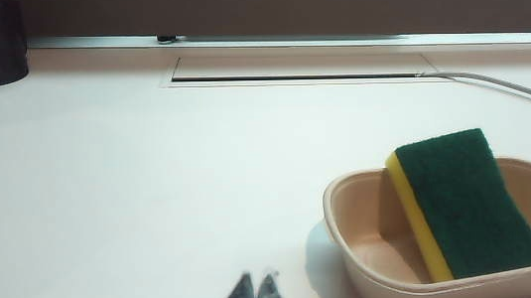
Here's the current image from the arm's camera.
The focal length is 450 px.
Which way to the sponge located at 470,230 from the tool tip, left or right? right
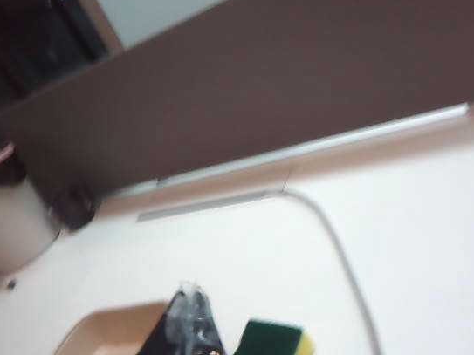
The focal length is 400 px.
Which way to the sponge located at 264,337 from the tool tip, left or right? right
